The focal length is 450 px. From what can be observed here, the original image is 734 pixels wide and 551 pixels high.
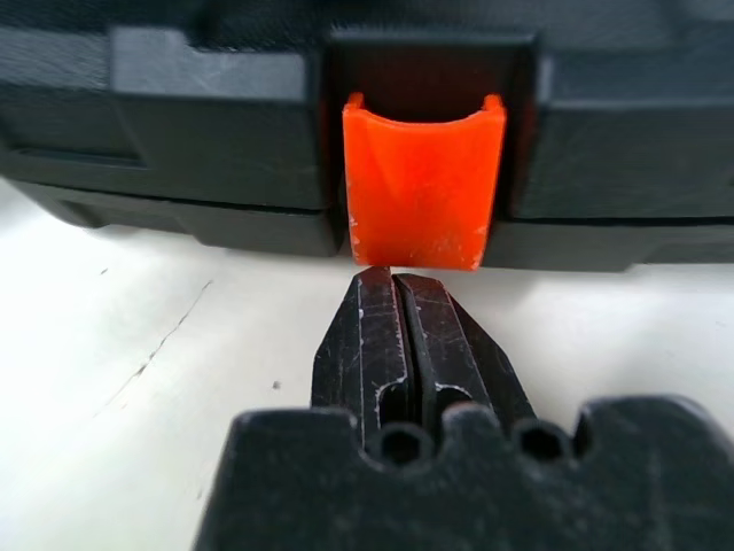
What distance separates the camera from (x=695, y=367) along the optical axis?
10.4 centimetres

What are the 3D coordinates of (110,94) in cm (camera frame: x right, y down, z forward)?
(-3.8, -2.8, 6.8)

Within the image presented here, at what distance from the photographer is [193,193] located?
89mm

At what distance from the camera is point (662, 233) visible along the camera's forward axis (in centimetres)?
8.5

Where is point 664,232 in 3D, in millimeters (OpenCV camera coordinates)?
(56, -8, 84)

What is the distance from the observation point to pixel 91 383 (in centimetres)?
12.7

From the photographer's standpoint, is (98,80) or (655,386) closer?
(98,80)

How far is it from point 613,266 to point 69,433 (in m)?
0.144

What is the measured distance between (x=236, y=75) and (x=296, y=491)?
56 millimetres

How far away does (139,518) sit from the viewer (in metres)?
0.108

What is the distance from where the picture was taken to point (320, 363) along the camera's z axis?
0.075m

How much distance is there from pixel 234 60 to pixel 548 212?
0.057m

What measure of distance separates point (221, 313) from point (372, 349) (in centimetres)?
7.6

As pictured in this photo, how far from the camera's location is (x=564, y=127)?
0.064 metres

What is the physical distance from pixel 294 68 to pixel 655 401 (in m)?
0.068

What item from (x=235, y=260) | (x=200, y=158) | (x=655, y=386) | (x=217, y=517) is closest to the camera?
(x=217, y=517)

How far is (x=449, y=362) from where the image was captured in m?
0.067

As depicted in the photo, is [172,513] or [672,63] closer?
[672,63]

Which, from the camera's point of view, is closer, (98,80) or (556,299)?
(98,80)

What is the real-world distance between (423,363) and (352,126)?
0.123 ft

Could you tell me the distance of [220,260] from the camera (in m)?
0.140

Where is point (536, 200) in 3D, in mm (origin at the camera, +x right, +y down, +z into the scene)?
(29, -13, 77)

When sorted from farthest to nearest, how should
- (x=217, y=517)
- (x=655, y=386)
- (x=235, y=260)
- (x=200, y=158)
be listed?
(x=235, y=260)
(x=655, y=386)
(x=200, y=158)
(x=217, y=517)
